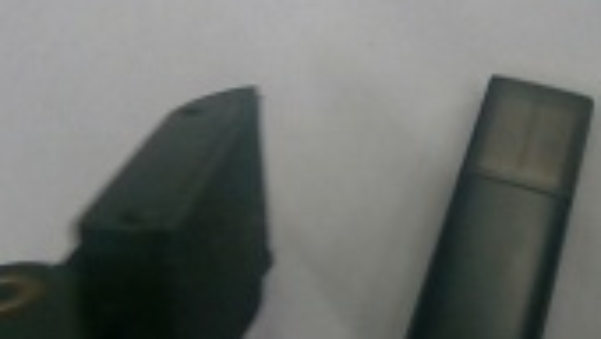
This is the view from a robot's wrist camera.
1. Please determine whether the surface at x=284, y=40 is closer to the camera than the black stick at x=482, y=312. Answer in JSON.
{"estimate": false}
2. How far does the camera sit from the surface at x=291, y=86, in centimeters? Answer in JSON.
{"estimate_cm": 12.5}
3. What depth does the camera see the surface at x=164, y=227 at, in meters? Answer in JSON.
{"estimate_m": 0.068}
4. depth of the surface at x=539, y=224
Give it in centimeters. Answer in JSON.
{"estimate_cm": 10.1}
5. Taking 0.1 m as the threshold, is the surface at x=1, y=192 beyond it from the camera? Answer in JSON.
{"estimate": true}
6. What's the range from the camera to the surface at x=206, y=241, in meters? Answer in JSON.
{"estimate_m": 0.077}
